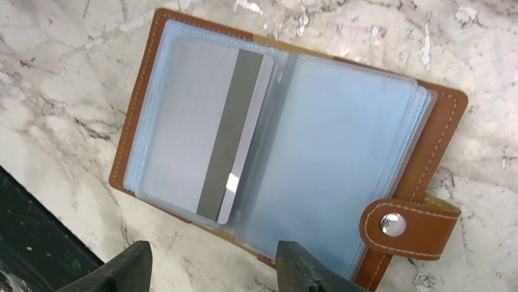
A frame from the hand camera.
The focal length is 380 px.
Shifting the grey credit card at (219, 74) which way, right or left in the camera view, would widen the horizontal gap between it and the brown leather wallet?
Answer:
Left.
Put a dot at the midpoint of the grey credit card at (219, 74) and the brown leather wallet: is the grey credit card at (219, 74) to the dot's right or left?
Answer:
Left.
